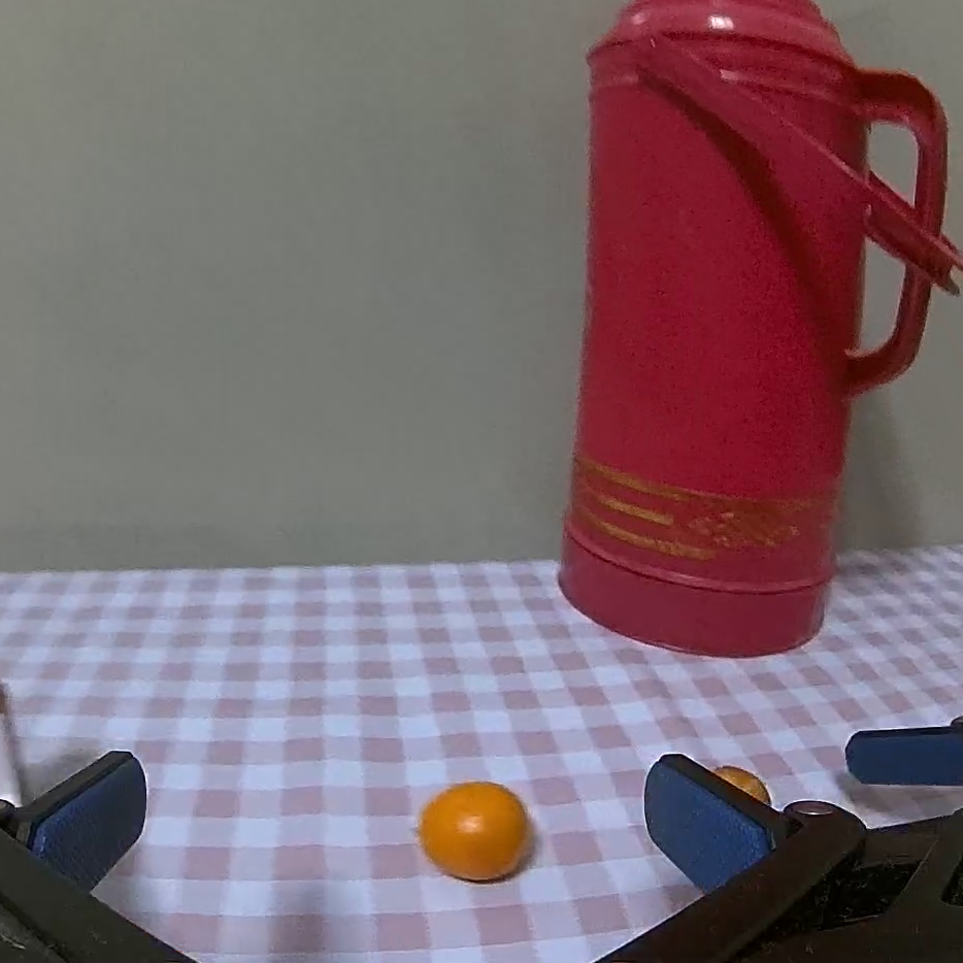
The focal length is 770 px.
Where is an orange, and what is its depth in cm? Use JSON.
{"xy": [474, 827], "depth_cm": 21.7}
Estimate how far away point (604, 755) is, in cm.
28.3
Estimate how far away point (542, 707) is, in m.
0.31
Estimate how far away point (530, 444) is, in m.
0.47
